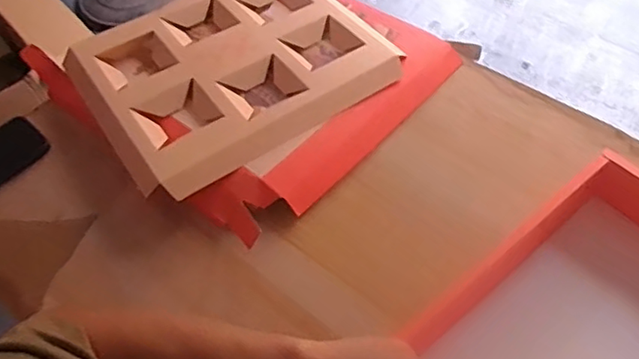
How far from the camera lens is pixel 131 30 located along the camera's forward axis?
83.7cm

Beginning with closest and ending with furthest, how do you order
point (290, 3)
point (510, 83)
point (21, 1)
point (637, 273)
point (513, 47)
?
point (637, 273) < point (510, 83) < point (290, 3) < point (21, 1) < point (513, 47)

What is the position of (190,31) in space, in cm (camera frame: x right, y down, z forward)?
(-19.1, -22.1, 86.9)

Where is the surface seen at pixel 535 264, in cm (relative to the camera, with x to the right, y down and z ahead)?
(26.5, 10.4, 70.0)

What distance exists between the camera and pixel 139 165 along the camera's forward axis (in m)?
0.666

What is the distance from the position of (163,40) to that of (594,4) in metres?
1.722

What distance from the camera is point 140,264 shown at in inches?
26.07

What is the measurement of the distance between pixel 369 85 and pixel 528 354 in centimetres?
38.3

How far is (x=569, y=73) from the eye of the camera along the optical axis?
1.826 m

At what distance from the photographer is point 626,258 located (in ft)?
2.166

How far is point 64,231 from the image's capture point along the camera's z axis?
70.5cm

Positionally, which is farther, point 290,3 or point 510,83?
point 290,3

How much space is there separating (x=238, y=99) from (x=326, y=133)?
0.125 m

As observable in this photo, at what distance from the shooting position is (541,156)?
68.3cm

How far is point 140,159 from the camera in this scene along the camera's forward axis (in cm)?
67.0

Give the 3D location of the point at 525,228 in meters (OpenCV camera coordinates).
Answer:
(0.205, 0.049, 0.569)

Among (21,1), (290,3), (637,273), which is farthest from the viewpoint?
(21,1)

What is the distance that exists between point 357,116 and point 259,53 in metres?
0.166

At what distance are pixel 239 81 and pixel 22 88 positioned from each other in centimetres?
80.6

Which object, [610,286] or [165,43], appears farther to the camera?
[165,43]

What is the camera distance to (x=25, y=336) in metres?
0.474

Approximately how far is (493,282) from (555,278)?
164 millimetres

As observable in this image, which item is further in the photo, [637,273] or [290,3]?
[290,3]
